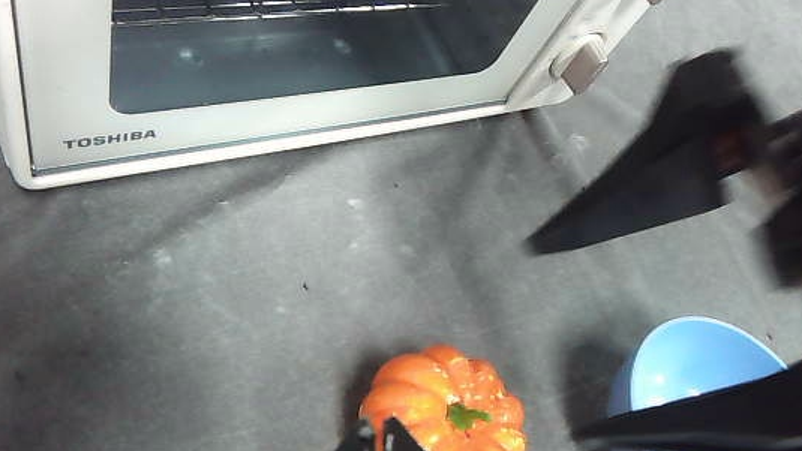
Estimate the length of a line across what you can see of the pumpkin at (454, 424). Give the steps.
Real span: about 8.4 cm
Edges: (361, 403), (526, 441)
Apparent span = sqrt((526 - 361)^2 + (441 - 403)^2) = 169 px
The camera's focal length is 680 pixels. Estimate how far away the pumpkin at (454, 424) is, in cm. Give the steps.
Depth = focal length * real span / apparent span = 680 * 8.4 / 169 = 33.8 cm
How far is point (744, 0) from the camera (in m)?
0.726
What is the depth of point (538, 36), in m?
0.409
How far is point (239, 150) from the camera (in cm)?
37.2
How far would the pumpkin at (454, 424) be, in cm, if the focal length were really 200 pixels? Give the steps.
Depth = focal length * real span / apparent span = 200 * 8.4 / 169 = 9.9 cm
